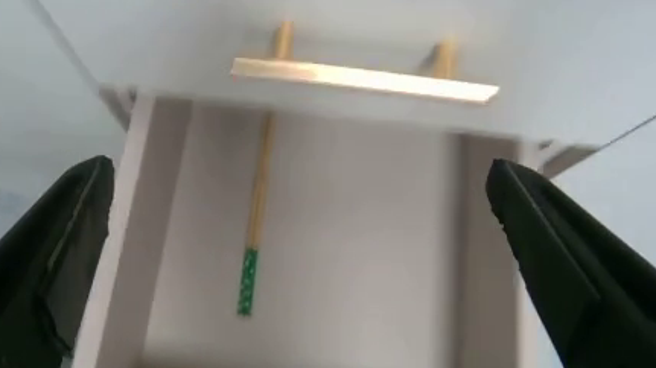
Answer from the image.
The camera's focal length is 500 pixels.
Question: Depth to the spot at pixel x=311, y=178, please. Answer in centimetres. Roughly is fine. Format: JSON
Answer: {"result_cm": 56}

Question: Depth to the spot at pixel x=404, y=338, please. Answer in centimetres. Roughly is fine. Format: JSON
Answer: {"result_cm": 53}

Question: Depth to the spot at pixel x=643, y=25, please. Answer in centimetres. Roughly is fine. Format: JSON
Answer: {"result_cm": 26}

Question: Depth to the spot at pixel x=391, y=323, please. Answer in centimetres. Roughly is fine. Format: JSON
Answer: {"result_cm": 53}

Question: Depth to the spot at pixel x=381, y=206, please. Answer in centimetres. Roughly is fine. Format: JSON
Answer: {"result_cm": 56}

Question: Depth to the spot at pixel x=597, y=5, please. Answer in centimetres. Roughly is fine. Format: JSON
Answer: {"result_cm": 25}

